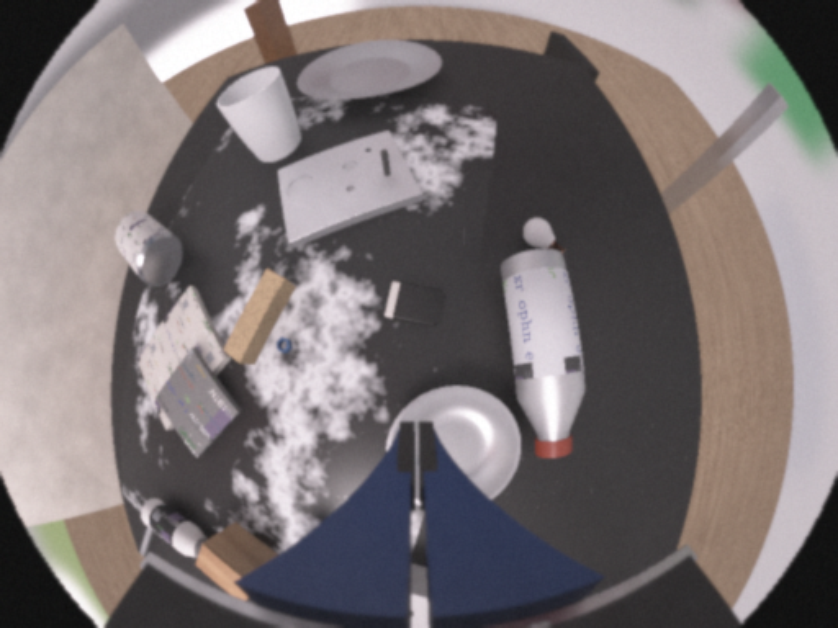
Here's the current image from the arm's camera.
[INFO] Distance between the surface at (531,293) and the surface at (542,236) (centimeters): 7.5
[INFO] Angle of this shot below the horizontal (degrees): 77
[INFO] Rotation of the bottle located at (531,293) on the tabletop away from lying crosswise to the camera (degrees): 86
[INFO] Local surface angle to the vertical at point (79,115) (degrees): 0
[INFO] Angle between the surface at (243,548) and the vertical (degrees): 0
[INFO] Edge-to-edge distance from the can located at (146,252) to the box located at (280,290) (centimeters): 14.9
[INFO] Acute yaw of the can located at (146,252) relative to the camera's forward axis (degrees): 61
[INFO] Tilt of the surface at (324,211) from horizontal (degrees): 0
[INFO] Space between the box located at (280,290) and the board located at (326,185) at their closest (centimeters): 3.3
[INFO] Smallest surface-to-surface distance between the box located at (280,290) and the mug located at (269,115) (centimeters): 16.5
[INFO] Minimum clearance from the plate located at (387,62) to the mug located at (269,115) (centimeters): 3.2
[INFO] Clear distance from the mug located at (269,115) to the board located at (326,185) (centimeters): 3.3
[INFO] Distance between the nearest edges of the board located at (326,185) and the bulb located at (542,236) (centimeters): 10.3
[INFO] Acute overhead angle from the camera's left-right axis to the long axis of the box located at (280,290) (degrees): 63
